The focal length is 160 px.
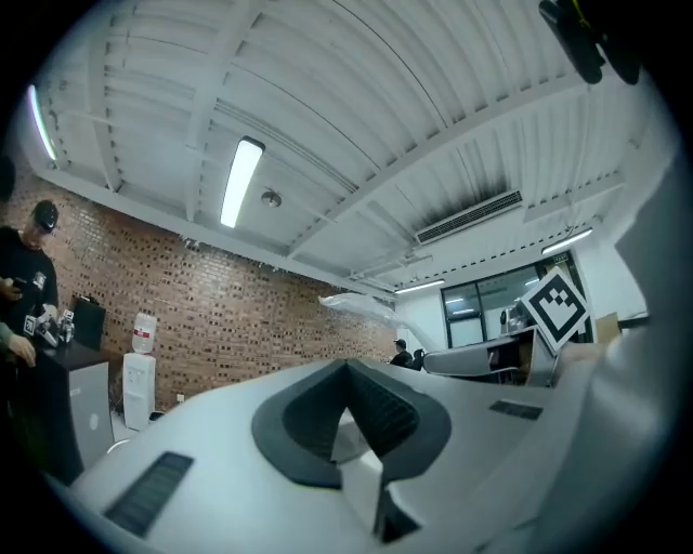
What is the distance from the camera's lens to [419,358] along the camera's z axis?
3.054 metres

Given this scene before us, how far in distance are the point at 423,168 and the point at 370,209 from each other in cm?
94.5

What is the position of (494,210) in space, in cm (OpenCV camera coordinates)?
(202.3, -90.2, 170.5)

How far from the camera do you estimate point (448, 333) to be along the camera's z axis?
4426mm

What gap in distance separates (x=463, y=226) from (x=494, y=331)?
371.8 centimetres

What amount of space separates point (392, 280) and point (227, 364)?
4856mm

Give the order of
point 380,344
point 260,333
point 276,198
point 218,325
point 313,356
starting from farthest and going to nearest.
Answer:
1. point 380,344
2. point 313,356
3. point 260,333
4. point 218,325
5. point 276,198

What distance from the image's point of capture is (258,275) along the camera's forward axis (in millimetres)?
2906

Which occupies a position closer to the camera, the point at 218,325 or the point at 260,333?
the point at 218,325

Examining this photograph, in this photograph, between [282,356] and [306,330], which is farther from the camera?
[306,330]

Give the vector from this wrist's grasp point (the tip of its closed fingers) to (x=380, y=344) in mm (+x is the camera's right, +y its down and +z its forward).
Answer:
(1045, 2130, 4761)

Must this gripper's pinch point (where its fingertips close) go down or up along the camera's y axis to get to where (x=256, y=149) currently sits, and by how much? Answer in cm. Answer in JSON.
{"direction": "up", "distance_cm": 111.7}

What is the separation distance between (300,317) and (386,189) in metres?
2.834

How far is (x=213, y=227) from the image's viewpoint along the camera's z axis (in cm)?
248.3

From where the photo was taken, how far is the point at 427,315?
498.9cm

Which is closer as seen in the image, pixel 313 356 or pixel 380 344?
pixel 313 356

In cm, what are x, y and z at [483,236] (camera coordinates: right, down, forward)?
(296.9, -86.1, 290.2)

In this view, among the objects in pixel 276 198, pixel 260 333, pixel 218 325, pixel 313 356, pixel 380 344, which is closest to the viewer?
pixel 276 198

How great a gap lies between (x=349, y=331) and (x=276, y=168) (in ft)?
12.534

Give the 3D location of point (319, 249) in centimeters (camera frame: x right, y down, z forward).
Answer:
(-60.8, -58.9, 357.0)

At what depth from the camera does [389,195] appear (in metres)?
2.190

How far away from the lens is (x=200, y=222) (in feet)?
7.624

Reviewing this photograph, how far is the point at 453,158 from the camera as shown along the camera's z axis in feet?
5.047

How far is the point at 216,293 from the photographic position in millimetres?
2294

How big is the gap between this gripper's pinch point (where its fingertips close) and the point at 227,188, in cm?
206.6

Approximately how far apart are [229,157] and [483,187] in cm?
353.7

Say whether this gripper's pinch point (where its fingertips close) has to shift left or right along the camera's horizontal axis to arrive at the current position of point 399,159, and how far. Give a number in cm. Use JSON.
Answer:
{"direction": "right", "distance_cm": 59.2}
